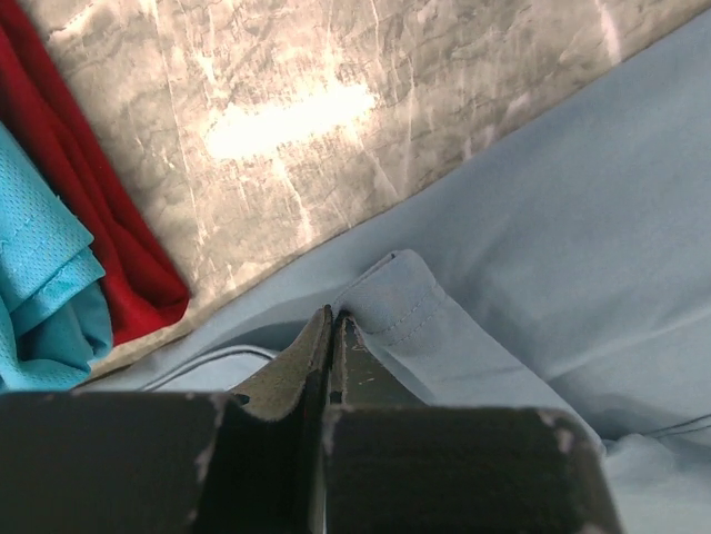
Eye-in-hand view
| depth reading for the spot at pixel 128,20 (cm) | 16 |
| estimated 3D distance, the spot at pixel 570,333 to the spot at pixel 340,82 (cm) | 14 |
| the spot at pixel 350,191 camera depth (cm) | 17 |
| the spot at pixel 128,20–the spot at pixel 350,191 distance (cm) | 10 |
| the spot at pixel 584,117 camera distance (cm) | 15 |
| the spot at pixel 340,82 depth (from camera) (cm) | 16 |
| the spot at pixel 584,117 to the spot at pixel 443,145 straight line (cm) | 5 |
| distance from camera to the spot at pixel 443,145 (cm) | 16 |
